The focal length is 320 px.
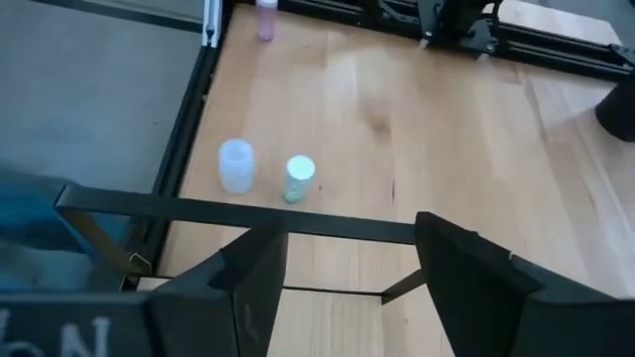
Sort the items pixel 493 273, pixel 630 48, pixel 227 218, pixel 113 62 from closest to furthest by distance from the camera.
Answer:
pixel 493 273
pixel 227 218
pixel 630 48
pixel 113 62

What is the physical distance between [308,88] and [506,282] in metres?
0.400

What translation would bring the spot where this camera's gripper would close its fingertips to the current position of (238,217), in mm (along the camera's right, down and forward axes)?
(-45, -1, 35)

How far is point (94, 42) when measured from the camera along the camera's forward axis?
1430 millimetres

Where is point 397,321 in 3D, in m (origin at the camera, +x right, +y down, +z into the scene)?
(0.079, 0.142, 0.314)

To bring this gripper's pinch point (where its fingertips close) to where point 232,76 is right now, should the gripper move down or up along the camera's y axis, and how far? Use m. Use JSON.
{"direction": "up", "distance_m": 0.151}

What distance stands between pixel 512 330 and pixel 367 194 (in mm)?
316

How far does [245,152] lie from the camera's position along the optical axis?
302mm

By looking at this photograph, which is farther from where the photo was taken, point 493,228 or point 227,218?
point 493,228

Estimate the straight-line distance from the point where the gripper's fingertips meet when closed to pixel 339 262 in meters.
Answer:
0.232

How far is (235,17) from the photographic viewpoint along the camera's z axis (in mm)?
476

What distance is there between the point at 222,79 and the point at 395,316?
34.6cm

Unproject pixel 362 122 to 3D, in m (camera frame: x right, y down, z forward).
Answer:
(0.061, -0.073, 0.426)

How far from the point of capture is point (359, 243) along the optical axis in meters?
0.345

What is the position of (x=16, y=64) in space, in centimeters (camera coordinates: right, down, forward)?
(-122.9, -46.1, 130.4)

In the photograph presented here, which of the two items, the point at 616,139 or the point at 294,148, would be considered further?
the point at 616,139

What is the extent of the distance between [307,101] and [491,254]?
0.370m

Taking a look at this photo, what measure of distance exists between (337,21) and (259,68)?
0.549 ft

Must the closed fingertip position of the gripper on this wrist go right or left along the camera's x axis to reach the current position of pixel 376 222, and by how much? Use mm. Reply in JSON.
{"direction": "right", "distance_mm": 19}

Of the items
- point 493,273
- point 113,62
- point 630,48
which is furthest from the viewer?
point 113,62

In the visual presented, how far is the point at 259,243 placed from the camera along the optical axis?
8.5cm

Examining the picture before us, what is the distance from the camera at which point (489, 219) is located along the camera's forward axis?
0.390 metres

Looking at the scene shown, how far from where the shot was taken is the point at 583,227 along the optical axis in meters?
0.412

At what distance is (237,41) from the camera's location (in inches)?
17.87

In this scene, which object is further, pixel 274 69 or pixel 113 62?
pixel 113 62

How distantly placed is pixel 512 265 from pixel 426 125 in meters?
0.397

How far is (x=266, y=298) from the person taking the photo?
90mm
